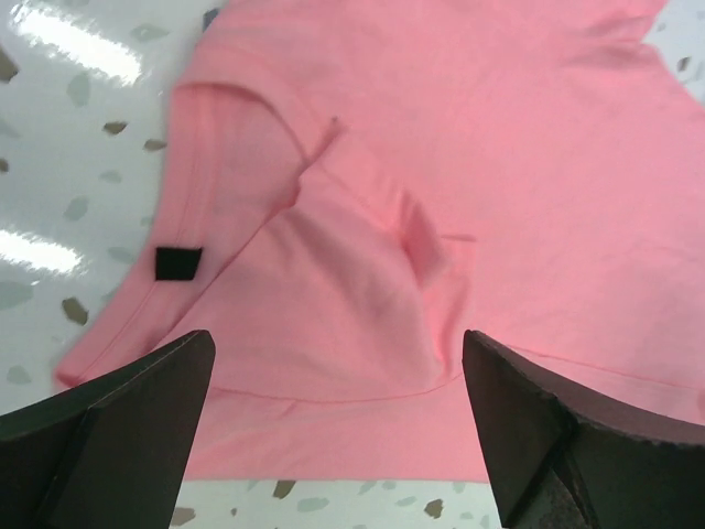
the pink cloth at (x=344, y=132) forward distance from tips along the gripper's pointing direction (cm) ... 12
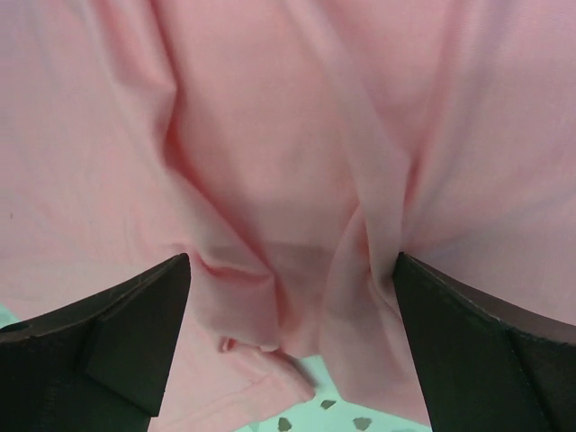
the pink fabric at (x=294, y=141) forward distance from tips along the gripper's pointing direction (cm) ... 4
